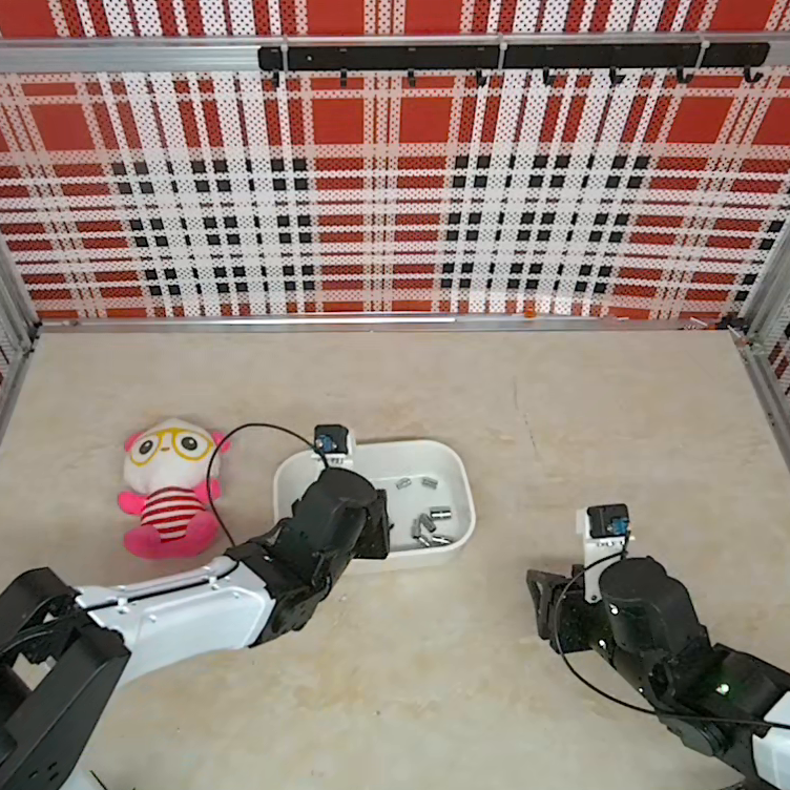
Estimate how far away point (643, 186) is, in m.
1.10
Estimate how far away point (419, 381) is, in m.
1.17
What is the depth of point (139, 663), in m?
0.50
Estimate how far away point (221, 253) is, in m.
1.20
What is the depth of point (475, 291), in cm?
128.0
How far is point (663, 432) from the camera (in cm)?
110.3
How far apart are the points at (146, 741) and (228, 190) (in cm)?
72.3
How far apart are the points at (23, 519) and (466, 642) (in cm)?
59.5
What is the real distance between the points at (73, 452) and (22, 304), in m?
0.32
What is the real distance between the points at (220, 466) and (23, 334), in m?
0.47
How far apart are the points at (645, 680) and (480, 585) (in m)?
0.31
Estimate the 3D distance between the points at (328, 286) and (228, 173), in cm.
26.2
